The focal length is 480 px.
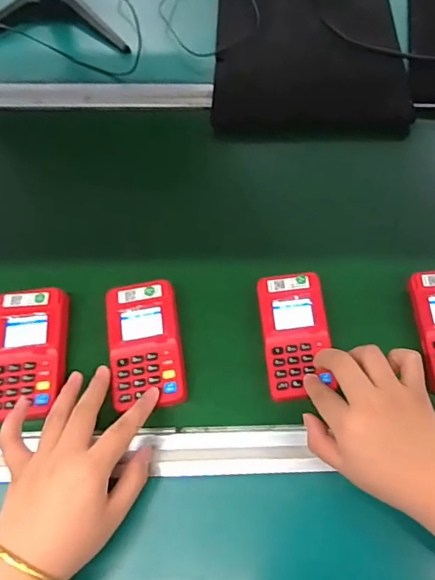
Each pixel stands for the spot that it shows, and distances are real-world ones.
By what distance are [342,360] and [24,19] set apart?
0.68 m

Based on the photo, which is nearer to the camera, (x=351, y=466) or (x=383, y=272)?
(x=351, y=466)

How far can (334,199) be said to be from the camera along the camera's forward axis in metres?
0.78

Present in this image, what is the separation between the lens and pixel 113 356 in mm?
457

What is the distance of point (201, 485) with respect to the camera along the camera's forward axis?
0.41 m

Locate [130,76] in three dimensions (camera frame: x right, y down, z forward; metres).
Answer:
(-0.103, -0.275, 0.676)

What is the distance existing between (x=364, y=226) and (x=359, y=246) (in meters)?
0.04

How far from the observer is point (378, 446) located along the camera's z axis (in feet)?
1.08

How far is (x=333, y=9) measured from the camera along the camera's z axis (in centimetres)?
63.0

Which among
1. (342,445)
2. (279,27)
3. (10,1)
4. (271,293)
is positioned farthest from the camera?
(10,1)

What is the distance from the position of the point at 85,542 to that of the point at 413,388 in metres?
0.27

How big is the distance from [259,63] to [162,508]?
55.7 centimetres

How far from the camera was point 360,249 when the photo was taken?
2.521 feet

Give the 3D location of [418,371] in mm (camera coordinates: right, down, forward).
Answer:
(159, 65, 349)

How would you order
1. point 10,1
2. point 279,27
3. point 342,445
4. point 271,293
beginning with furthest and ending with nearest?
point 10,1
point 279,27
point 271,293
point 342,445

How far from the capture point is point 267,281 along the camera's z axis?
46.8cm

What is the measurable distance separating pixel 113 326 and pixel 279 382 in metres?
0.16

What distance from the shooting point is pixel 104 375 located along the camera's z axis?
44.1 centimetres

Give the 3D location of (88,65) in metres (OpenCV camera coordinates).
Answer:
(-0.165, -0.305, 0.723)

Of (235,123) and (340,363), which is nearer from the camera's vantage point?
(340,363)

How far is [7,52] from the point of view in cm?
73.1

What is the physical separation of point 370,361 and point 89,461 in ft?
0.73

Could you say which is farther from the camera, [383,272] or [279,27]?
[383,272]
